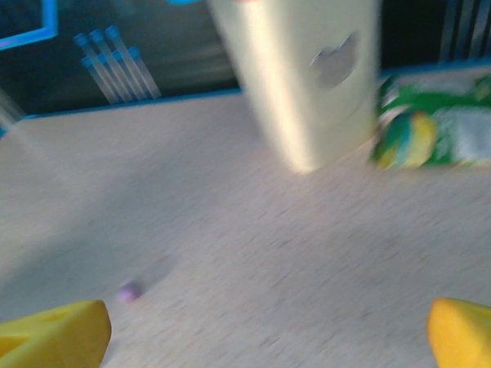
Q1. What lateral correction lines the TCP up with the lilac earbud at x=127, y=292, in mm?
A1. With respect to the gripper tips, the lateral displacement of the lilac earbud at x=127, y=292 is 141 mm left.

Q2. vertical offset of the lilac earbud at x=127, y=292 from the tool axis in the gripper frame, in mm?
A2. In the gripper's frame, the vertical correction needed to align with the lilac earbud at x=127, y=292 is 159 mm down.

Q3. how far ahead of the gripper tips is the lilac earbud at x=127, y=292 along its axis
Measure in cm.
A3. Counting only the direction the gripper points, the lilac earbud at x=127, y=292 is ahead of the jaw tips by 18.0 cm.

